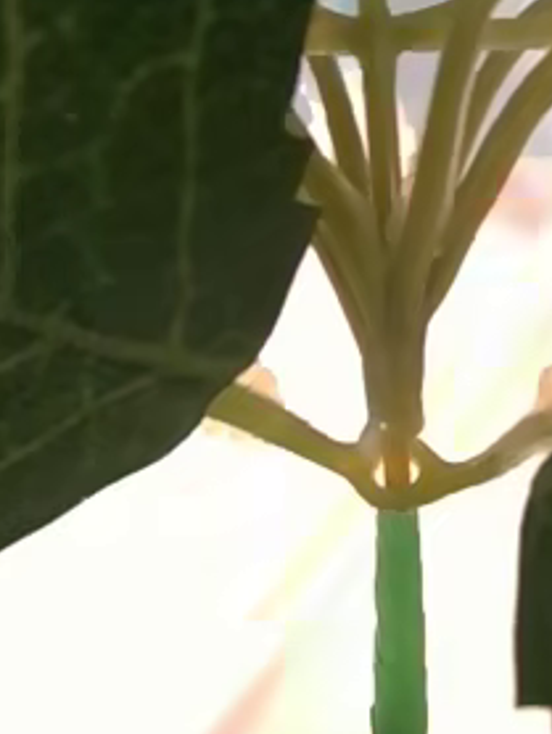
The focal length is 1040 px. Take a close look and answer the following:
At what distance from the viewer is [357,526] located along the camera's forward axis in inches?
12.66

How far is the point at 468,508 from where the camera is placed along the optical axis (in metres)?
0.35

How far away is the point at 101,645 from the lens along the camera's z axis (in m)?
0.34

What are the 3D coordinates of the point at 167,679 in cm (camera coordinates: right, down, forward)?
(-3.2, 9.6, 33.3)

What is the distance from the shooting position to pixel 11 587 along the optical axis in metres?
0.34

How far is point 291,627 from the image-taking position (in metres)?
0.32

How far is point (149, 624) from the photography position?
336 millimetres

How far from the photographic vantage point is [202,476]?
1.131ft

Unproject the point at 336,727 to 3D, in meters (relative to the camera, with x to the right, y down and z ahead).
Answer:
(0.021, 0.117, 0.346)

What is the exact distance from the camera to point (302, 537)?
341 millimetres

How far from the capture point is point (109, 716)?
33.3cm

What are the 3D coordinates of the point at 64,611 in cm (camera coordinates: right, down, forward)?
(-6.4, 7.4, 33.5)
